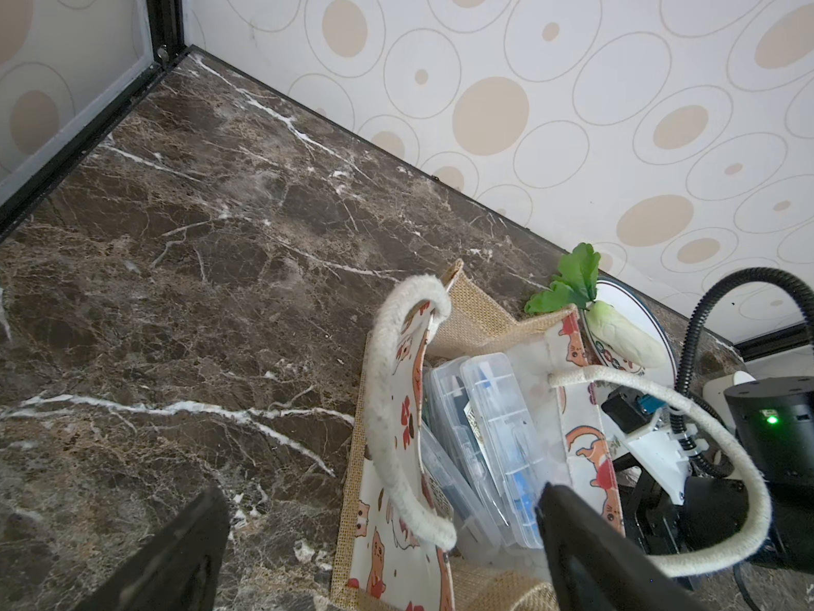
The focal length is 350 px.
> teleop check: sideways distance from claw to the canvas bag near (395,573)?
Right: 0.8 centimetres.
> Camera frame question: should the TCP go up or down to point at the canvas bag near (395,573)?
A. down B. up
A.
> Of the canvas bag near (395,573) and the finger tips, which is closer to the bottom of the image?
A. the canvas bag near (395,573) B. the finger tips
A.
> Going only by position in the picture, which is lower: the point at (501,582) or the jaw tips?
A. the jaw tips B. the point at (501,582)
B.
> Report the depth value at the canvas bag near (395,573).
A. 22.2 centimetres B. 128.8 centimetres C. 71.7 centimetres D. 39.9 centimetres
A.
